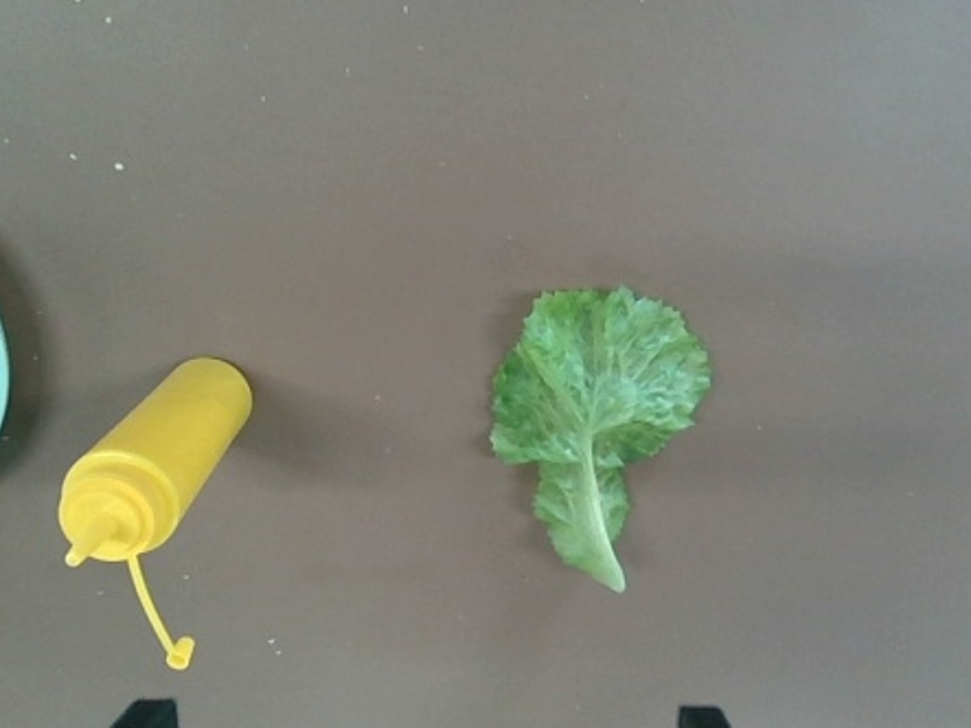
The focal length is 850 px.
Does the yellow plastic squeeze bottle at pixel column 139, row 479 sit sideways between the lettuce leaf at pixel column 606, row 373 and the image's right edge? no
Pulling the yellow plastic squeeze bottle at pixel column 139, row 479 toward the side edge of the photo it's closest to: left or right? left
